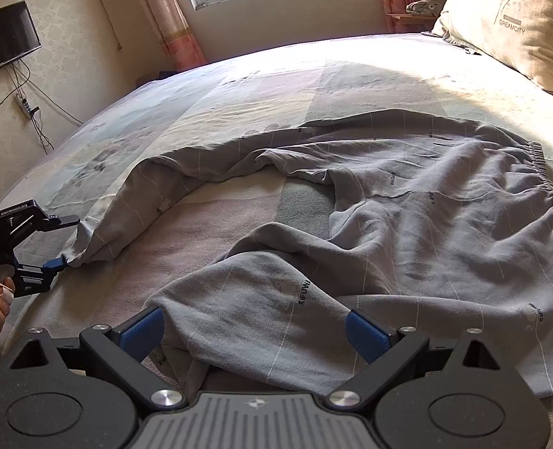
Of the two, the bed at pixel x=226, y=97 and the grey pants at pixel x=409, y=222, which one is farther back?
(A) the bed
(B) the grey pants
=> (A)
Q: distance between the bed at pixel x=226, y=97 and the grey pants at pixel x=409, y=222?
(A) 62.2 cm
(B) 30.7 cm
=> (A)
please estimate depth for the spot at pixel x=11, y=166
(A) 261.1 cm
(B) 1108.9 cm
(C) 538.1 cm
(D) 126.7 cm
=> (D)
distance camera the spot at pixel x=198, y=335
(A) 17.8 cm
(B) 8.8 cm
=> (A)
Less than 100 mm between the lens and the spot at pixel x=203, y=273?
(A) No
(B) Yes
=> (A)
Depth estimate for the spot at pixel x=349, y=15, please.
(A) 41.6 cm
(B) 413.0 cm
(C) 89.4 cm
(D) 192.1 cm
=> (D)
